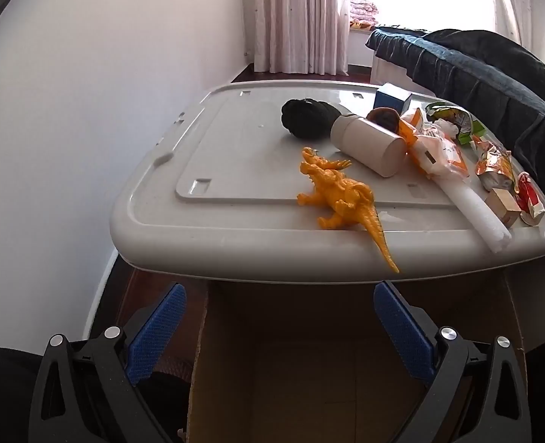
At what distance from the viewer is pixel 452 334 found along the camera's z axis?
5.7cm

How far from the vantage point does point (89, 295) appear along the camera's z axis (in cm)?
40.0

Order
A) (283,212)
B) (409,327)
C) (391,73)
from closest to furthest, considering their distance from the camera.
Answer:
1. (409,327)
2. (283,212)
3. (391,73)

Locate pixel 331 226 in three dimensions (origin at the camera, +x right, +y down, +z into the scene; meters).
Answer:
(0.046, 0.004, 0.179)

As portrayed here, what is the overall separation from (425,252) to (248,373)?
1.210 ft

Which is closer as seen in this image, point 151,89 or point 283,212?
point 283,212

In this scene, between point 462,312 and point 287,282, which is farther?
point 462,312

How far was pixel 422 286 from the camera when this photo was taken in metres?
0.219

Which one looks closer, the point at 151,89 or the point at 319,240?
the point at 319,240

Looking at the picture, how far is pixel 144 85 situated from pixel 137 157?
0.752 ft

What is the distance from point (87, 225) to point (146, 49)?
546 mm

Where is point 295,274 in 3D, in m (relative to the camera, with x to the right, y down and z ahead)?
(0.017, 0.039, 0.169)

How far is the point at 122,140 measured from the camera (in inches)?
19.82

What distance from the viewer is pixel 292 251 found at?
16.9 cm

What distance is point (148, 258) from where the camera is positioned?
0.181 metres

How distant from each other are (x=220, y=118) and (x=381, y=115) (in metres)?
0.243

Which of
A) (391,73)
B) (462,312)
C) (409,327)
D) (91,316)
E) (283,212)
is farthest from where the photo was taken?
(391,73)

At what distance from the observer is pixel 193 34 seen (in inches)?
29.13

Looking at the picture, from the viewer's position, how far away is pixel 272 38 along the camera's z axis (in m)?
1.474

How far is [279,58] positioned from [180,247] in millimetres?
2012

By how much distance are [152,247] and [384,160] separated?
0.228 m

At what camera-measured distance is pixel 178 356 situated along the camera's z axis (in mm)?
433

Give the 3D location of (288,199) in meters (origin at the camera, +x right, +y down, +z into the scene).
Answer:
(0.015, -0.020, 0.209)
